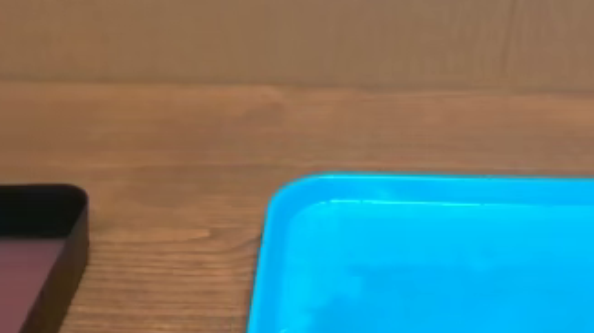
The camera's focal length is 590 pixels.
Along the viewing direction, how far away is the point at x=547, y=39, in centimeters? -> 58.2 centimeters.
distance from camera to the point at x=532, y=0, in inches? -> 22.2 inches.
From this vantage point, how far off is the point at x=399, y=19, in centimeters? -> 58.3 centimeters.
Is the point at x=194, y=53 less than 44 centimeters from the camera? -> No.
